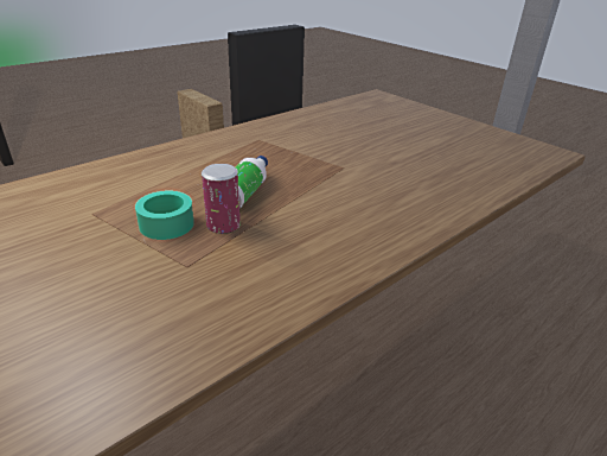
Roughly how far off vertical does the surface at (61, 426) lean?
Approx. 90°.
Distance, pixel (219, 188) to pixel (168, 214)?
Approx. 4.4in.
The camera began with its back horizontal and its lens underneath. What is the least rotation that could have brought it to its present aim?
Approx. 57°.
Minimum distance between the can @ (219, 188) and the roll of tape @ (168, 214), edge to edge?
Approx. 1.0in.
